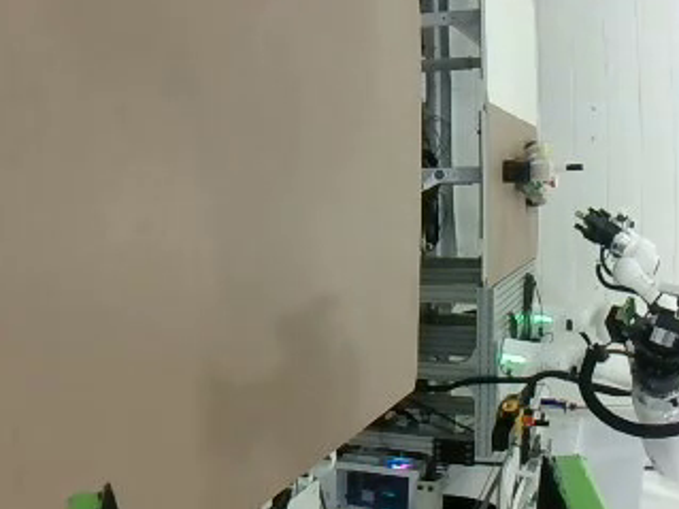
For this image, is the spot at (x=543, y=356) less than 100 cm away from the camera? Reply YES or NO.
NO.

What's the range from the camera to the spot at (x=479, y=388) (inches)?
About 98.6 in from the camera.

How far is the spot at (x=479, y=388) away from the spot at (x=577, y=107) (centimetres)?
About 211.8 cm apart.

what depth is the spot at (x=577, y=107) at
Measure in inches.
Somewhere near 158.1 in.

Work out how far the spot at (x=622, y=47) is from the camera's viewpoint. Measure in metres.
It's 3.900 m away.

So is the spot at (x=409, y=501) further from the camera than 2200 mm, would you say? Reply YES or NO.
YES.

